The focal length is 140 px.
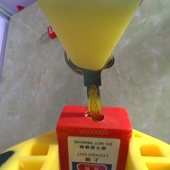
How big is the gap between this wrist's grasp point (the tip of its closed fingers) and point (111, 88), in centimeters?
23.3

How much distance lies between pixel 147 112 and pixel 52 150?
0.249 metres

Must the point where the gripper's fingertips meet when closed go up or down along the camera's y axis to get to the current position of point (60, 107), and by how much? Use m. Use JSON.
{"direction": "down", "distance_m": 0.030}

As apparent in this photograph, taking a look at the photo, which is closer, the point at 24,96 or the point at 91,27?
the point at 91,27

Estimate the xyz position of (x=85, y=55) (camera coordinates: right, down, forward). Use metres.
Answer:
(0.000, -0.013, 0.063)

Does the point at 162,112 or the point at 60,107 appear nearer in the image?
the point at 162,112

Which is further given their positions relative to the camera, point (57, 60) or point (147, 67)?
point (57, 60)

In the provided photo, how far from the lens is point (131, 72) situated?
306 millimetres

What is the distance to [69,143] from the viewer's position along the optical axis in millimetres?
71

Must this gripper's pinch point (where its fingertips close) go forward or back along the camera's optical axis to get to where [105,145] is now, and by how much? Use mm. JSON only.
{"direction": "back", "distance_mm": 25}

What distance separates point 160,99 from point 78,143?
245 millimetres

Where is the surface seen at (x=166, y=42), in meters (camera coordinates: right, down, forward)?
(0.172, -0.090, 0.286)

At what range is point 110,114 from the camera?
7.8 cm

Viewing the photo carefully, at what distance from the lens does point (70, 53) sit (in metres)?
0.064

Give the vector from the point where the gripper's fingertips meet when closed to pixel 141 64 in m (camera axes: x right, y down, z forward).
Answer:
(0.119, -0.075, 0.204)

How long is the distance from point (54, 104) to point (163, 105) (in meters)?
0.268

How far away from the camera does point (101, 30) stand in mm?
50

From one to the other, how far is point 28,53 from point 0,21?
0.294m

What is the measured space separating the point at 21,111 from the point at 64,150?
1.398 feet

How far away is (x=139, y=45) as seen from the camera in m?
0.313

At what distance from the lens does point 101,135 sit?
0.068m

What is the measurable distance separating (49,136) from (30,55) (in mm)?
478

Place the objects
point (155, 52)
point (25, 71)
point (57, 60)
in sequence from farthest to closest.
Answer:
point (25, 71), point (57, 60), point (155, 52)

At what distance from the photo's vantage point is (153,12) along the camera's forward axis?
1.036 feet

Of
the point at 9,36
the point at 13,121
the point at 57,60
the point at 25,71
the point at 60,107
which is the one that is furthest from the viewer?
the point at 9,36

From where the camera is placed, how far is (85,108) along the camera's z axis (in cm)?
8.3

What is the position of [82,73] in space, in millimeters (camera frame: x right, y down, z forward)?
(-1, -6, 76)
